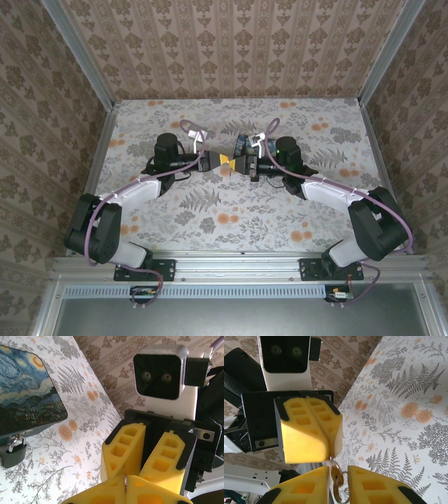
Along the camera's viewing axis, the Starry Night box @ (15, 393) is 22.8 cm out.
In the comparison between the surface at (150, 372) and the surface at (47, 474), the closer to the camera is the surface at (150, 372).
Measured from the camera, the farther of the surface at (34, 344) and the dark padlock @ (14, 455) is the surface at (34, 344).
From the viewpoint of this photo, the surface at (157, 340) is 62.7 cm away.
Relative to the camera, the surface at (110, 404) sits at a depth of 68.3 cm.
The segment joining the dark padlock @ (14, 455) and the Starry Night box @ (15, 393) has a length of 8.9 cm.
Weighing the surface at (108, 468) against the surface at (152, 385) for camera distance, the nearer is the surface at (108, 468).
